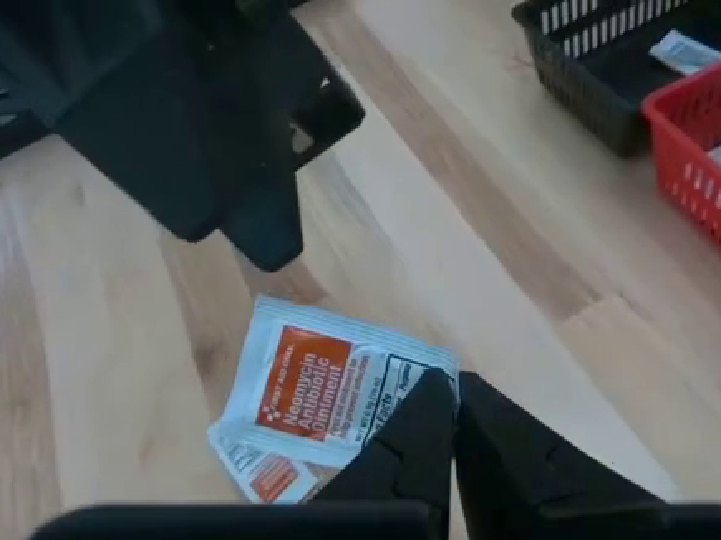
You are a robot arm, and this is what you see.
- How much jaw opening does the orange label located at (x=302, y=391) require? Report lengths in millimeters. Digits only.
= 15
- How long is the orange label located at (x=302, y=391) please? Report lengths in millimeters. Digits only.
= 21
- Estimate depth: the white packet located at (x=330, y=370). Report lengths in millimeters. Digits only.
= 110
- how far away is the orange label located at (x=302, y=391) from the camera in this shot
Report lengths in millimeters. Digits only.
= 110
